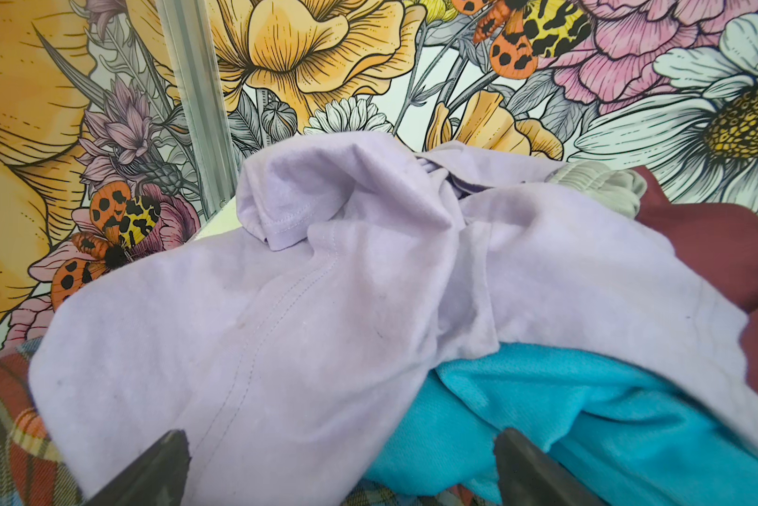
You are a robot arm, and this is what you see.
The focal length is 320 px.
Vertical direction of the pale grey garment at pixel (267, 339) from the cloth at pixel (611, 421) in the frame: up
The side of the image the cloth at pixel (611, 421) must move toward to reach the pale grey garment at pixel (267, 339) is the left.
